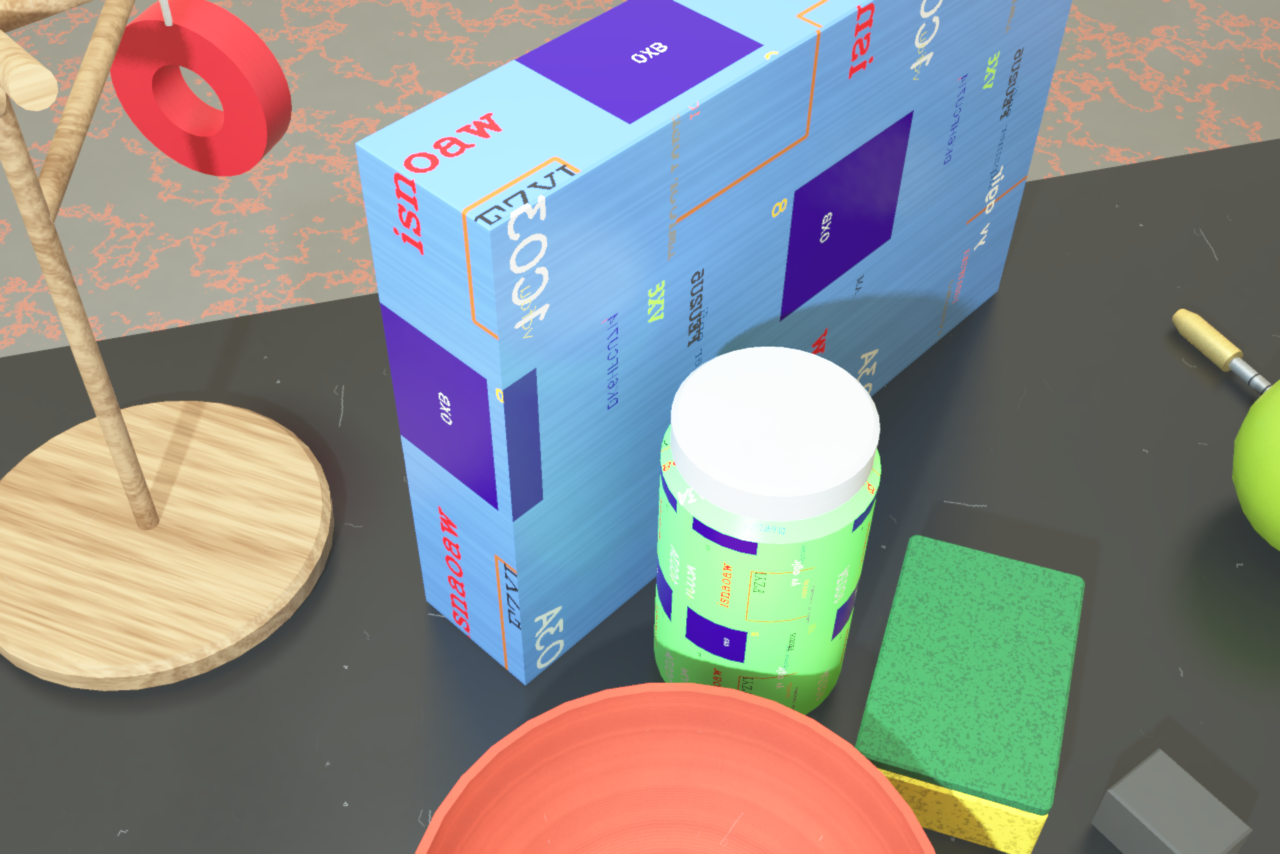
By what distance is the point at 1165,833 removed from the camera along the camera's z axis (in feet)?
1.459

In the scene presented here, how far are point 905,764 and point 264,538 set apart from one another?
9.81 inches

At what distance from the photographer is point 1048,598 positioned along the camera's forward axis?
49.4 centimetres

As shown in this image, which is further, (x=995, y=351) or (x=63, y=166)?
(x=995, y=351)

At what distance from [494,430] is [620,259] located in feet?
0.203

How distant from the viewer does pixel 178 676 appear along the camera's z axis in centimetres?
50.1

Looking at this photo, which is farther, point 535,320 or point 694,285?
point 694,285

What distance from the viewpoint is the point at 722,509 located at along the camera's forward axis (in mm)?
420

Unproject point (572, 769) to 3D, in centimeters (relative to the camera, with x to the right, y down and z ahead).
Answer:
(-2.1, 10.8, 44.9)

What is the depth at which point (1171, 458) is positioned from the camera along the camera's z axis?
588 millimetres

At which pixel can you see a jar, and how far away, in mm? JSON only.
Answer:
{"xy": [763, 524], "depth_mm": 417}

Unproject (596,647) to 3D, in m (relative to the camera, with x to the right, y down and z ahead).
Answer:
(-0.016, 0.081, 0.518)

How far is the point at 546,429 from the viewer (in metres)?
0.427

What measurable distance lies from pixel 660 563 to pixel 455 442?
0.080 m

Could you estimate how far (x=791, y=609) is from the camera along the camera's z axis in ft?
1.447

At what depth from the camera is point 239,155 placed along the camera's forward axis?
1.862 feet

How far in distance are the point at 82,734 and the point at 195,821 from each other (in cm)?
5.6

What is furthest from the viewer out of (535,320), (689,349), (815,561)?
(689,349)

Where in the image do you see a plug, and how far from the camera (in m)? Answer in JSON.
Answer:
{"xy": [1217, 348], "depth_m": 0.621}
